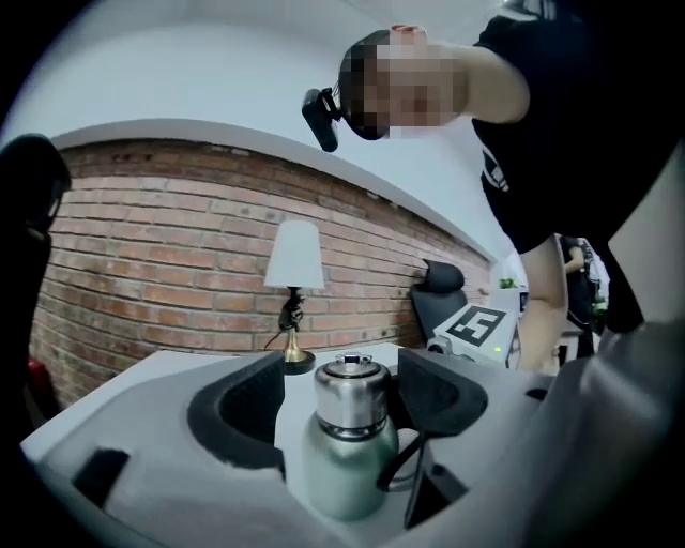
Could you check which is nearer to the camera, the surface at (486, 230) or the surface at (367, 216)? surface at (367, 216)
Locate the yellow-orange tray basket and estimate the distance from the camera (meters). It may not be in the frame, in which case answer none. none
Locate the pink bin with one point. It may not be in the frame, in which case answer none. none
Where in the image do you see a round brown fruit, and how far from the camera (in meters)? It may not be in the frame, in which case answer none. none
How far from the camera would you say the surface at (417, 264) is? [meters] Round it. Number only. 0.89
